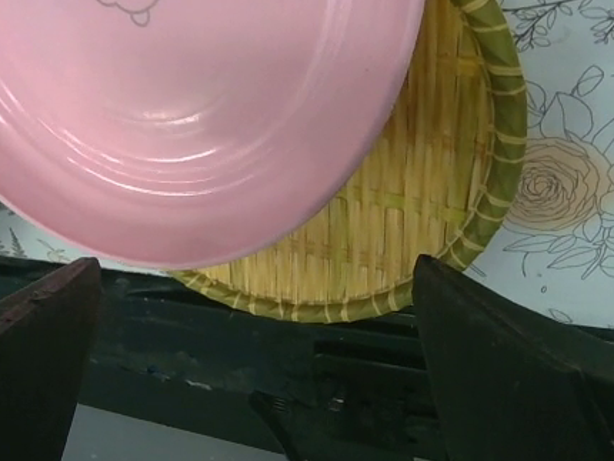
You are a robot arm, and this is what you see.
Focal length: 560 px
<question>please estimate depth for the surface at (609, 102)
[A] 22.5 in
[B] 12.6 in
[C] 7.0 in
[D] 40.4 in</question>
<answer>C</answer>
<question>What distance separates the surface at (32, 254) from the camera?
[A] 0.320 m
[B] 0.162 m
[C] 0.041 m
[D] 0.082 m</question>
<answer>A</answer>
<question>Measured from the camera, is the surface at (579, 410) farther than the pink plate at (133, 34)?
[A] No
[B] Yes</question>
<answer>A</answer>
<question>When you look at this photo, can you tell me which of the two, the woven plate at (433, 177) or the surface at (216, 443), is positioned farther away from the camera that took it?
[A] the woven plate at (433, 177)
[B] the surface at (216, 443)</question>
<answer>B</answer>
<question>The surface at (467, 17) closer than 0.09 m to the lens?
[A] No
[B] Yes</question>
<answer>A</answer>
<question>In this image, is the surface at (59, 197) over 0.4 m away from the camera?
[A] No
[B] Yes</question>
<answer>A</answer>
